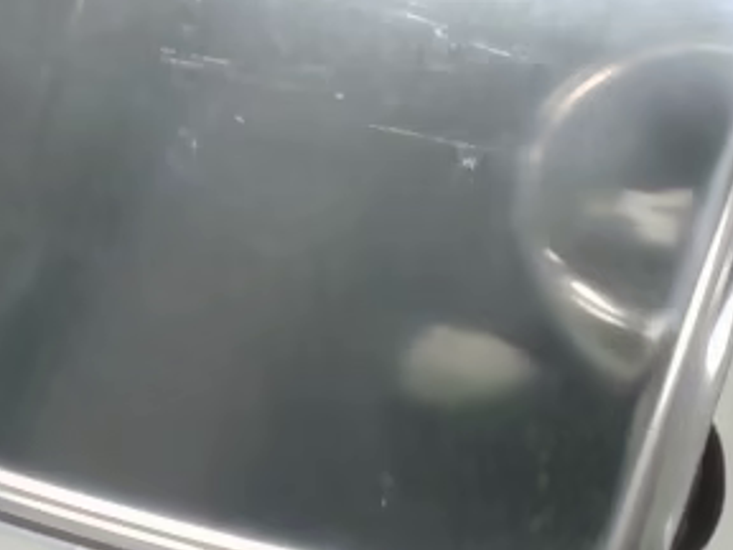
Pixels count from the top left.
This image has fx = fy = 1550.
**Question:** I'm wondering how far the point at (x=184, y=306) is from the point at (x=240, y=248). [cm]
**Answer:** Somewhere around 1 centimetre.

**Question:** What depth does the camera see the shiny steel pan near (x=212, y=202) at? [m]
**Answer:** Roughly 0.20 metres.

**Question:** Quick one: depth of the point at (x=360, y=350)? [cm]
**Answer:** Looks like 19 centimetres.

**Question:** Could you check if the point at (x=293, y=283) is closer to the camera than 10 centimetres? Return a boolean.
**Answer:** False

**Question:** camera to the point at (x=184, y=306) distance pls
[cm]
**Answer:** Around 20 centimetres.

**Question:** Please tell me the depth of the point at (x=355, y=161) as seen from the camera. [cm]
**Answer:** Roughly 20 centimetres.

